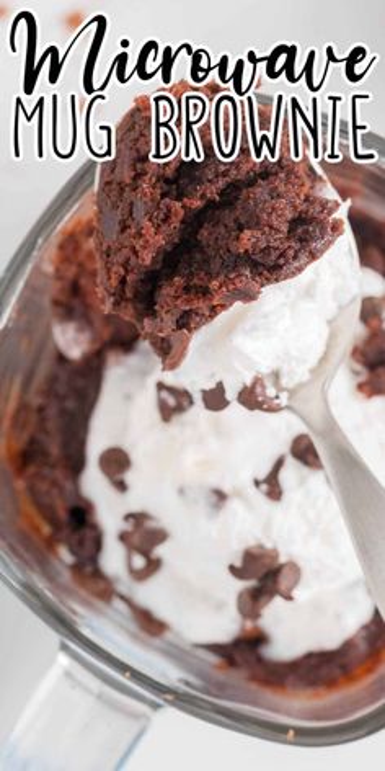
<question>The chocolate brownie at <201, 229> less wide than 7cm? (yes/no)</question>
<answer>Yes.</answer>
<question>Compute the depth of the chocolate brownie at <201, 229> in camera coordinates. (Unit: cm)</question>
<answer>34.6</answer>
